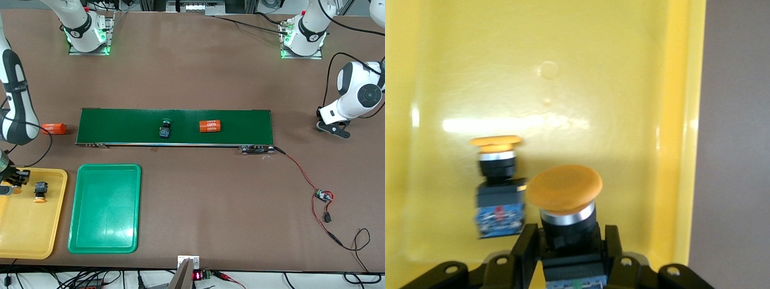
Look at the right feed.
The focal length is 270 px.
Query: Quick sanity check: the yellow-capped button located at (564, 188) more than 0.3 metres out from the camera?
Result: No.
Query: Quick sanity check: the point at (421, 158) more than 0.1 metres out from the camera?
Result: Yes.
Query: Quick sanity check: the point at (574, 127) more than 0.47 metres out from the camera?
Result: No.
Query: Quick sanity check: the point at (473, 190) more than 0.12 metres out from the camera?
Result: Yes.
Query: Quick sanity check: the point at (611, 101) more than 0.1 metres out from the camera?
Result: Yes.
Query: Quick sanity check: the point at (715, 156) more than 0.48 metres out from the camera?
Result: No.
